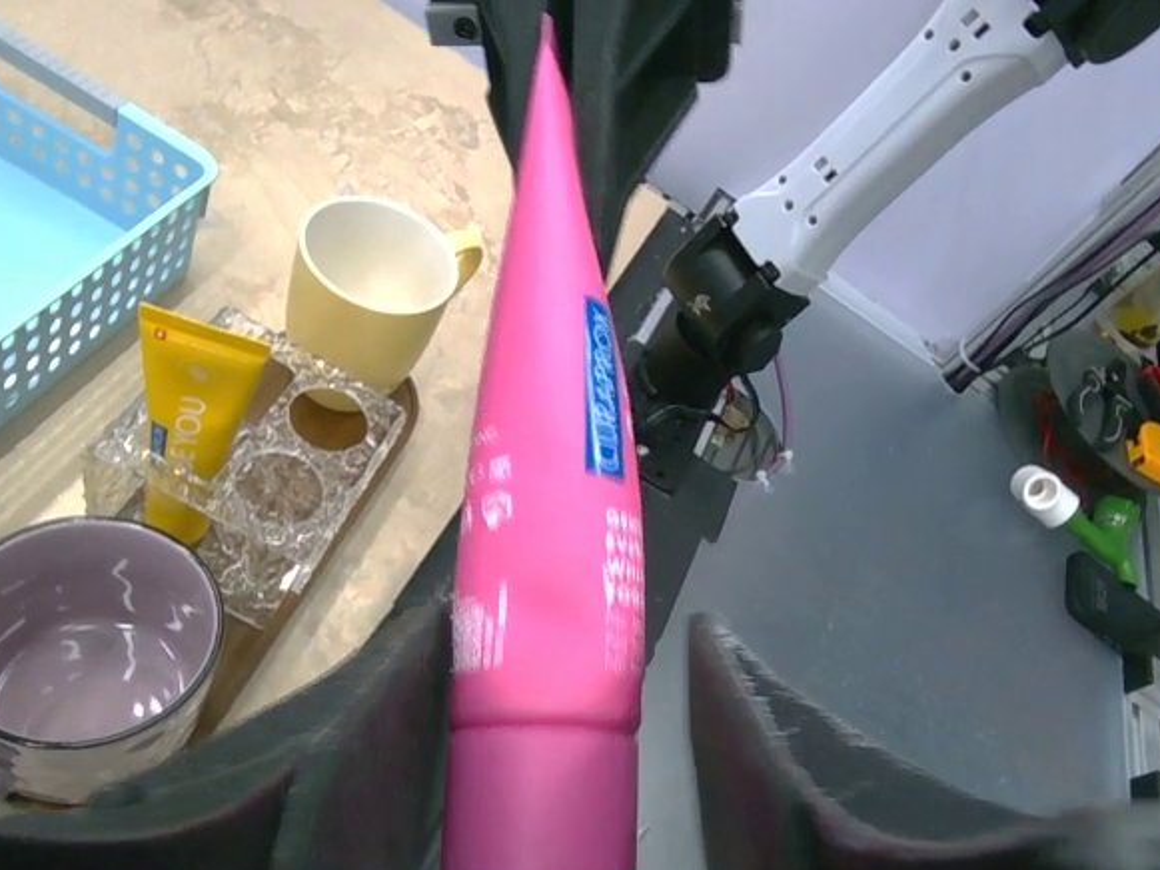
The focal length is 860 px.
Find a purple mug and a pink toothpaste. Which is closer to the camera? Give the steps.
Purple mug: at (74, 647), depth ~ 36.4 cm
Pink toothpaste: at (542, 459), depth ~ 13.3 cm
Comparison: 13.3 < 36.4
Answer: pink toothpaste
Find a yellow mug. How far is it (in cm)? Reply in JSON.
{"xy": [360, 270], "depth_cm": 48.3}
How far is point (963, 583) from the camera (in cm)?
70.1
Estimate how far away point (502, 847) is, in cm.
11.4
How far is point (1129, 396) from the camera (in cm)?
83.9
